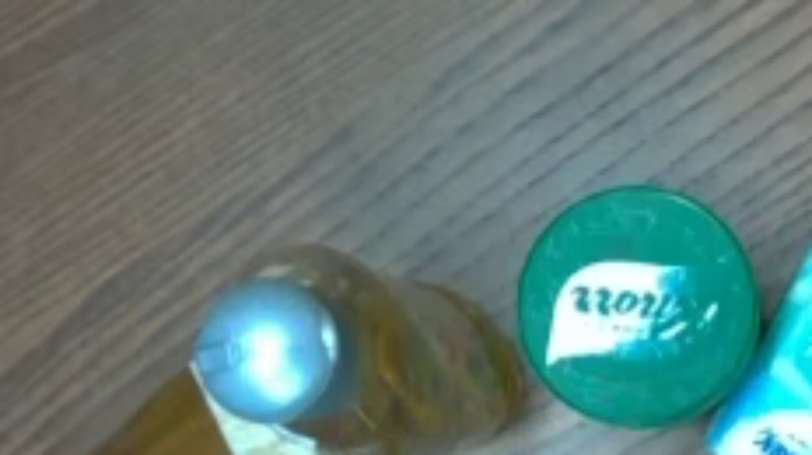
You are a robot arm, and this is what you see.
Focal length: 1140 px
If someone slid the teal wipes packet at pixel (803,428) over to the green-lidded jar at pixel (642,306), would it travel up or down in the frame?
(A) up (B) down
(A) up
left or right: which way does the green-lidded jar at pixel (642,306) go to reach the teal wipes packet at pixel (803,428)?
(A) right (B) left
(A) right
Is the green-lidded jar at pixel (642,306) wider than 4 cm across?
(A) No (B) Yes
(B) Yes
